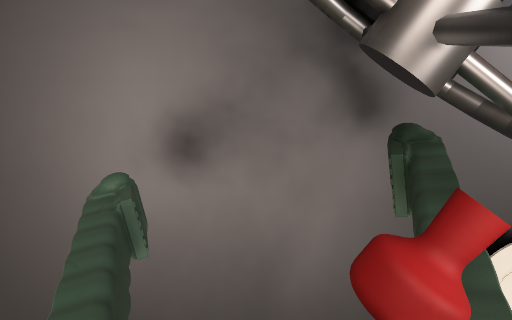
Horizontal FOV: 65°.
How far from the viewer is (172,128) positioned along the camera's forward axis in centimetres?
28.8

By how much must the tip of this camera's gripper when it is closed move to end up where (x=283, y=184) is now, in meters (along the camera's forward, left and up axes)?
(0.066, -0.016, -0.006)

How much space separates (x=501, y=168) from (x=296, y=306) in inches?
7.46

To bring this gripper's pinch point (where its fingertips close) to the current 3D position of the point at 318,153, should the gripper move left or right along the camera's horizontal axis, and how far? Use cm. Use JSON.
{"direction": "right", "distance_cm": 4.1}

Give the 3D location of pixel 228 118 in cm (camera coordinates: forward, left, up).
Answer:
(28.6, 2.0, 3.0)

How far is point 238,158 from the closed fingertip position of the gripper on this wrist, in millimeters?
64

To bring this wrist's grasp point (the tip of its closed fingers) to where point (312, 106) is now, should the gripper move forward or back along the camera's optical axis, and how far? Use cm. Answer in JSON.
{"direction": "forward", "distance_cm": 5.0}

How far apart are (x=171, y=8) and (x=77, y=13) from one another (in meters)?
0.06

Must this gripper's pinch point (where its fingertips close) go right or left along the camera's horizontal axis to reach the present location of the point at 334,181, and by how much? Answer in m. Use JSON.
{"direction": "right", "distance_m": 0.054}

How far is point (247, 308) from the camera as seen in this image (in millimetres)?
331

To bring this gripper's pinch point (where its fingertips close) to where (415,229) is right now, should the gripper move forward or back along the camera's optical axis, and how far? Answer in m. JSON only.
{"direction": "back", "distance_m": 0.092}

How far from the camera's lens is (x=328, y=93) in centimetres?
28.0

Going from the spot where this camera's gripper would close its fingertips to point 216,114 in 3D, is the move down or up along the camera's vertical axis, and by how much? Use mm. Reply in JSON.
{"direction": "up", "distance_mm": 44}

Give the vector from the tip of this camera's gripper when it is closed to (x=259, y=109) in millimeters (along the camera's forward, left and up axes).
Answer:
(50, 2, 48)

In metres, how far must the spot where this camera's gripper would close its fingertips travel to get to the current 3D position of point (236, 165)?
0.07

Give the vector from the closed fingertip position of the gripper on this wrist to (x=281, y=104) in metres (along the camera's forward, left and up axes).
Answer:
(0.049, -0.014, 0.051)

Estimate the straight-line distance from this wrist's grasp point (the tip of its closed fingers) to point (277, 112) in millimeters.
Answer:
69

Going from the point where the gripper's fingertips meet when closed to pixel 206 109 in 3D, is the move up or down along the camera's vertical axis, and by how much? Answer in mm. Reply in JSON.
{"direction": "up", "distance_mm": 48}

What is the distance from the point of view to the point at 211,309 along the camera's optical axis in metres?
0.33

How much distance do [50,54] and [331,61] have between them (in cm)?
19.2
